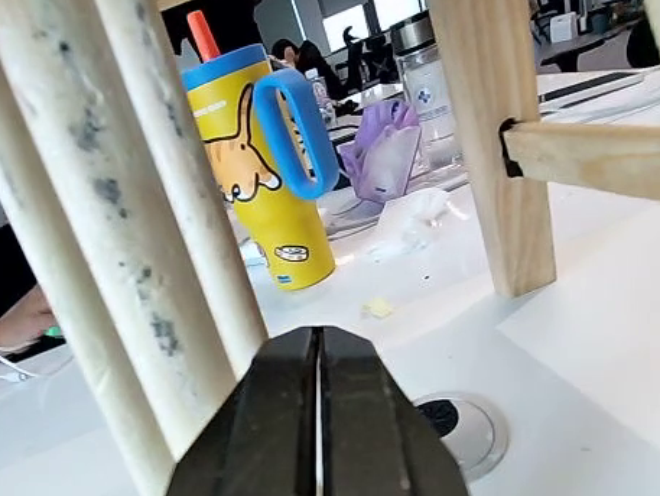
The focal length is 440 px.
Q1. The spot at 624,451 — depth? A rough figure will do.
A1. About 7 in

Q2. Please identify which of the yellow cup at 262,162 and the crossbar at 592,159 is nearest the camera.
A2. The crossbar

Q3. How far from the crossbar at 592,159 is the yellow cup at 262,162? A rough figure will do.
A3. About 11 in

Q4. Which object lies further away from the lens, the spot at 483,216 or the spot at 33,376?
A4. The spot at 33,376

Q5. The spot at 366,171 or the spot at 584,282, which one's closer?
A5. The spot at 584,282

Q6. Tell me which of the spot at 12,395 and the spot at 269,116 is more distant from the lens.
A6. The spot at 12,395

